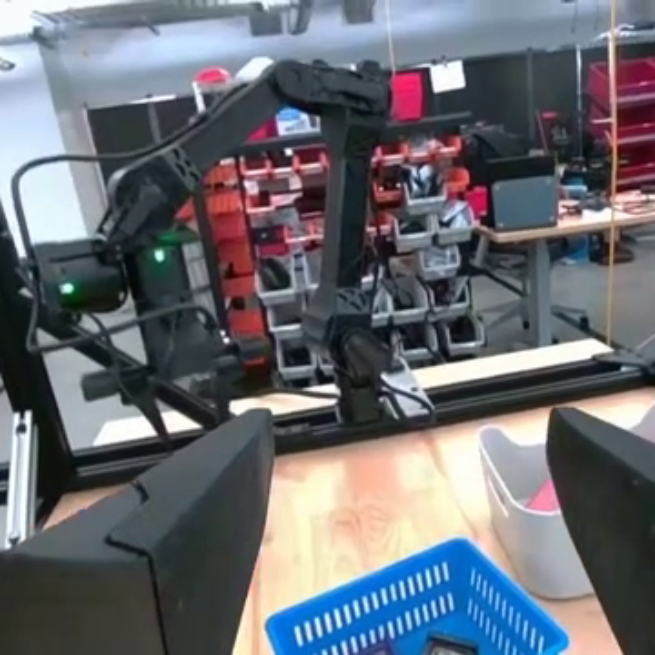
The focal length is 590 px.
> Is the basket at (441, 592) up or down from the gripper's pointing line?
Down.
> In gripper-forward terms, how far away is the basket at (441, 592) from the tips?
9.1 in.
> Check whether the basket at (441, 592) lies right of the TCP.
Yep.
